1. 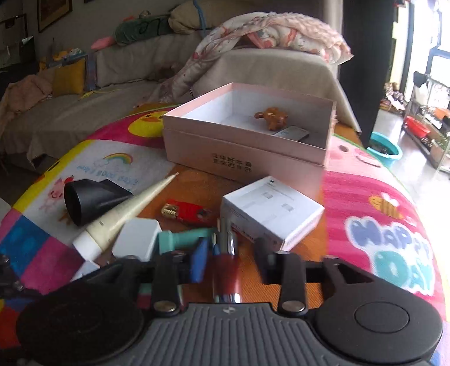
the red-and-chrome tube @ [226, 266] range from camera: 15 centimeters
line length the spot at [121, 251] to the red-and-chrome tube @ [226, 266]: 9 centimeters
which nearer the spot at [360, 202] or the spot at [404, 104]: the spot at [360, 202]
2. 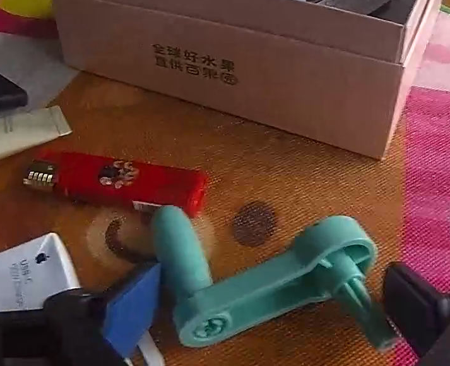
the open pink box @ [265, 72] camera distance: 21 centimeters
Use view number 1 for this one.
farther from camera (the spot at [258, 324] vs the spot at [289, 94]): the spot at [289, 94]
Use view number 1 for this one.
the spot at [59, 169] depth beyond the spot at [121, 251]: 13 centimeters
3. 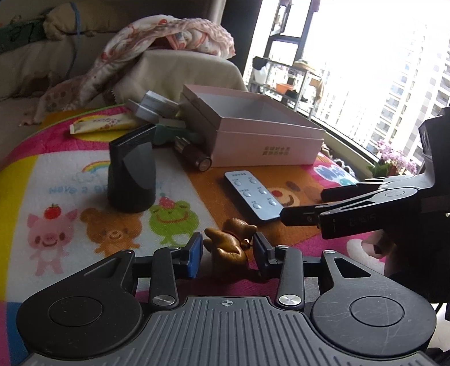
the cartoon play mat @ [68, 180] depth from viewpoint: 19 centimeters
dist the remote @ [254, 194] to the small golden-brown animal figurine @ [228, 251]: 12 centimeters
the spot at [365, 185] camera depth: 22 centimeters
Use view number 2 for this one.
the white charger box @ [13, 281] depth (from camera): 14 centimeters
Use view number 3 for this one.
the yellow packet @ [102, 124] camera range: 28 centimeters
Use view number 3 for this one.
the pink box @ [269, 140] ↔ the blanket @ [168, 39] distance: 39 centimeters
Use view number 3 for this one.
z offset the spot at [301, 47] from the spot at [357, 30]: 61 centimeters
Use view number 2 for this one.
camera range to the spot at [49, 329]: 9 centimeters
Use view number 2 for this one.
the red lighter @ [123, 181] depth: 20 centimeters
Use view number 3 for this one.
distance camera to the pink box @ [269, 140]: 29 centimeters
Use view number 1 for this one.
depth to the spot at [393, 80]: 246 centimeters
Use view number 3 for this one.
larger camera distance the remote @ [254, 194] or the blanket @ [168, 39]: the blanket
